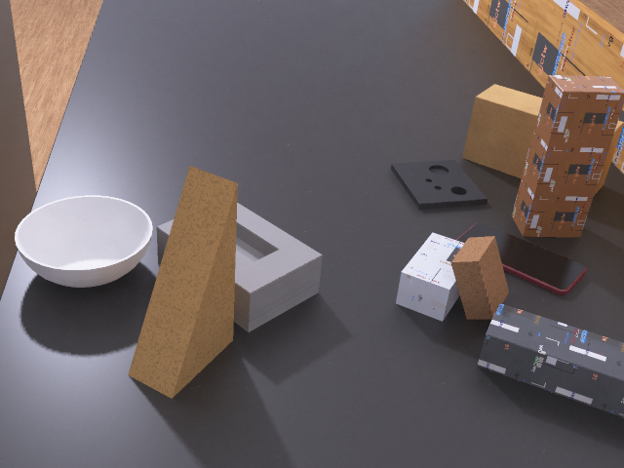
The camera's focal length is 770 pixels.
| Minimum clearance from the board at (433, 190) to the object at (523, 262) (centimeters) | 5 cm |
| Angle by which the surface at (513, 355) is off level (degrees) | 90° |
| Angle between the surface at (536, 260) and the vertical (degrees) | 90° |
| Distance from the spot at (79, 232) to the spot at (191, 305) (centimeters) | 27 cm |
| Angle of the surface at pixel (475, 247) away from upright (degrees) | 65° |
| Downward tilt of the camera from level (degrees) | 33° |
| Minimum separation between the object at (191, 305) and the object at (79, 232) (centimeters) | 8 cm |
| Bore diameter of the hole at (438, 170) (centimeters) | 3 cm |
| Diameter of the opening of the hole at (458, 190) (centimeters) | 2 cm |
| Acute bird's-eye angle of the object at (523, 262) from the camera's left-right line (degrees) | 38° |
